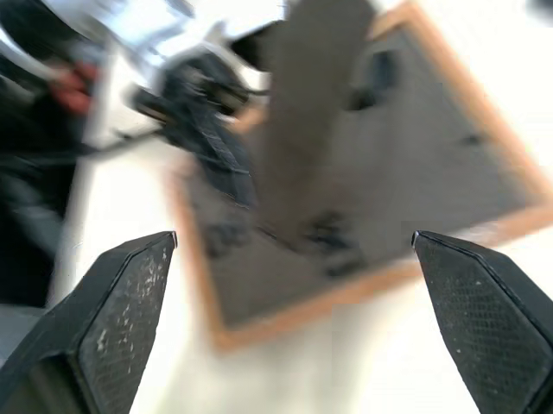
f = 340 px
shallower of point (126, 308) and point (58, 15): point (126, 308)
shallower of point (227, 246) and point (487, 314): point (487, 314)
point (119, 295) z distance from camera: 7 centimetres
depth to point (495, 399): 7 centimetres
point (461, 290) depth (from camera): 8 centimetres
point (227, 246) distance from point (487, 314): 18 centimetres
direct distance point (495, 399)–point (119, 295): 8 centimetres
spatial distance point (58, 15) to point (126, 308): 25 centimetres
